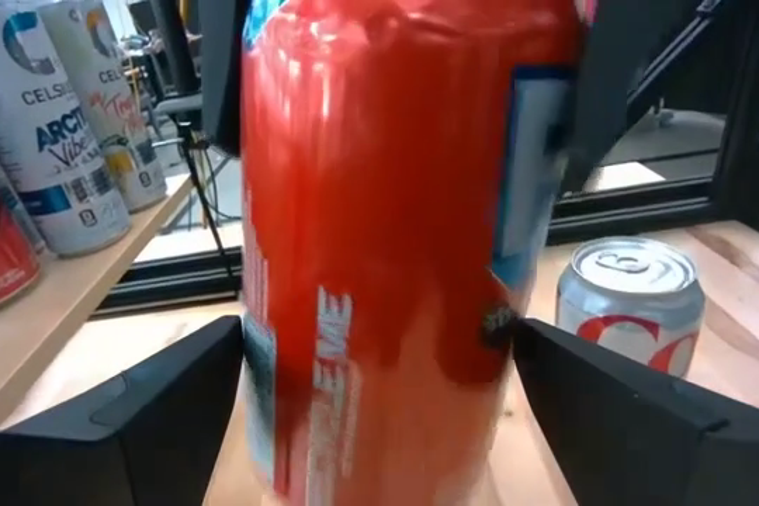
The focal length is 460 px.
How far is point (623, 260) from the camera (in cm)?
23.2
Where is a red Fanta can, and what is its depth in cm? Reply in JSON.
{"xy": [408, 92], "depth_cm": 6.5}
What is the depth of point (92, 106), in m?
0.305
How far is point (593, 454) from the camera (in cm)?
7.9
